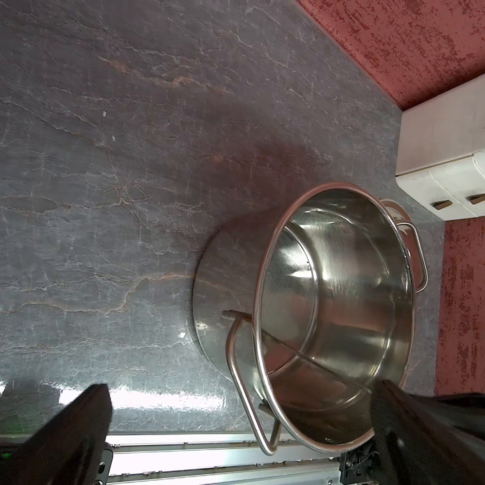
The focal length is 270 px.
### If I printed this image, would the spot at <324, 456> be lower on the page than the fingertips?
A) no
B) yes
B

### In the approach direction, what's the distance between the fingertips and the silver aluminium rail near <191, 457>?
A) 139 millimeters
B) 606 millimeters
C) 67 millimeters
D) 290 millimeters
A

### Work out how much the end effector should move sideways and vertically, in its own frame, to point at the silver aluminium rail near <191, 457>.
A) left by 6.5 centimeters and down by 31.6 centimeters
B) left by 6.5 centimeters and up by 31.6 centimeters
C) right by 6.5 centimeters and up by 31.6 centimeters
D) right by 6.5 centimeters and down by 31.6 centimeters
A

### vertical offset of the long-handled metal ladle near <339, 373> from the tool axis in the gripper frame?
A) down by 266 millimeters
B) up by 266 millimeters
A

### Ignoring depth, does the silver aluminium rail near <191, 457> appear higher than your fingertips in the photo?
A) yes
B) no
B

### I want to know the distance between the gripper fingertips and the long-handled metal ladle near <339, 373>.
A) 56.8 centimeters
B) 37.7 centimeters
B

